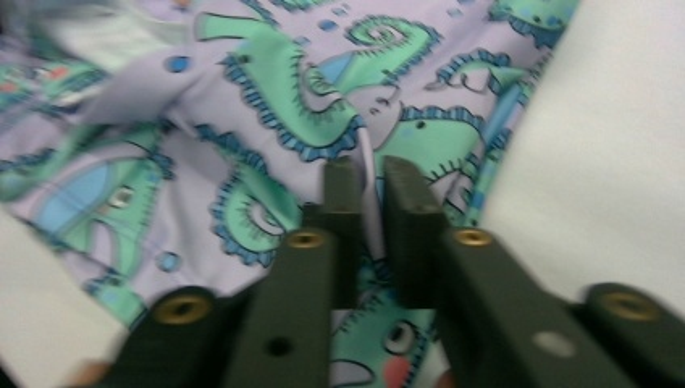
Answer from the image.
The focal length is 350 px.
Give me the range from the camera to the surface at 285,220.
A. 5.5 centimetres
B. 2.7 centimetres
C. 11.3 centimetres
C. 11.3 centimetres
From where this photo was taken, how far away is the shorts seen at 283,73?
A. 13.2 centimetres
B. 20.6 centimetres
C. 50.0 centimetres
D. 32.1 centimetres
A. 13.2 centimetres
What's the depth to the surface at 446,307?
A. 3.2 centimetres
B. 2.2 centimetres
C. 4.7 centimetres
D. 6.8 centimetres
D. 6.8 centimetres
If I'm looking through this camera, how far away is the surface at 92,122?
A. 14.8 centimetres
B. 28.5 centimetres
A. 14.8 centimetres
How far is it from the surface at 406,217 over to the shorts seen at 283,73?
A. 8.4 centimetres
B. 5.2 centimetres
A. 8.4 centimetres
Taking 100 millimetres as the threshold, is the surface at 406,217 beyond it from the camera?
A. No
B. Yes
A. No
